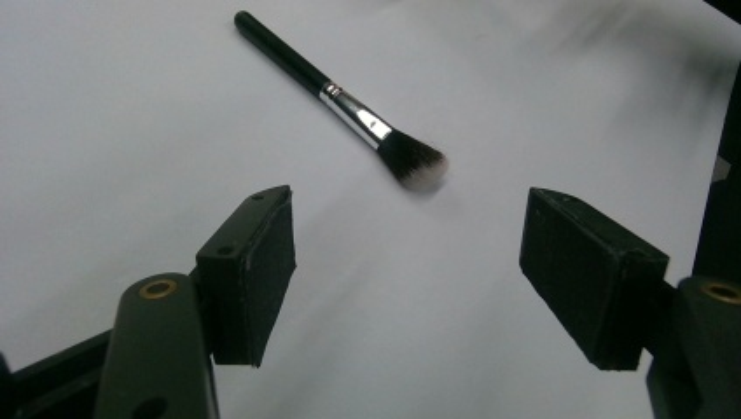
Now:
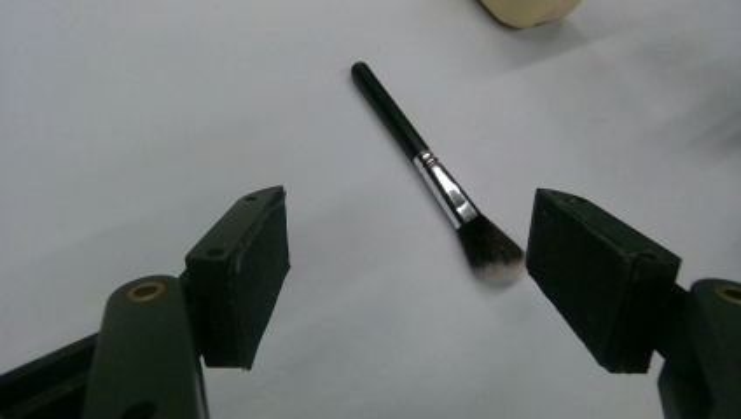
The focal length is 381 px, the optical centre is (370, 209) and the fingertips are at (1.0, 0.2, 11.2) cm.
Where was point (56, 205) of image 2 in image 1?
out of view
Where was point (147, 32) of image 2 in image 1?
out of view
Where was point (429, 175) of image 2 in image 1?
[338, 106]
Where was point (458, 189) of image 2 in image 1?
[367, 110]
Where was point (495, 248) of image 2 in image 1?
[414, 154]
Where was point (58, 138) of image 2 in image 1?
out of view
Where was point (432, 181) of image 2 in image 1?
[343, 112]
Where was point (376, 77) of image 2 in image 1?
[261, 23]
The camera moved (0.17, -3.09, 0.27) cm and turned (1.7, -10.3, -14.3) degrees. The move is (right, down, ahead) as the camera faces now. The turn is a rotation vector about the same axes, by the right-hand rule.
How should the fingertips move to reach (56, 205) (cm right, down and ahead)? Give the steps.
In image 1: out of view, so can't triangulate
Estimated depth ≈ 16.8 cm
Right of the camera ≈ -14.0 cm
Down from the camera ≈ -0.2 cm
From the fingertips = (right, down, depth) - fingertips = (-14.0, -0.2, 16.8) - (1.0, 0.2, 11.2) = (-15.0, -0.4, 5.6) cm
Between the fingers? no
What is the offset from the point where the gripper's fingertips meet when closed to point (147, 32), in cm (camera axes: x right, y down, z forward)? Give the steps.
In image 1: out of view, so can't triangulate
Estimated depth ≈ 22.3 cm
Right of the camera ≈ -13.2 cm
Down from the camera ≈ -10.5 cm
From the fingertips = (right, down, depth) - fingertips = (-13.2, -10.5, 22.3) - (1.0, 0.2, 11.2) = (-14.2, -10.7, 11.1) cm
Between the fingers? no
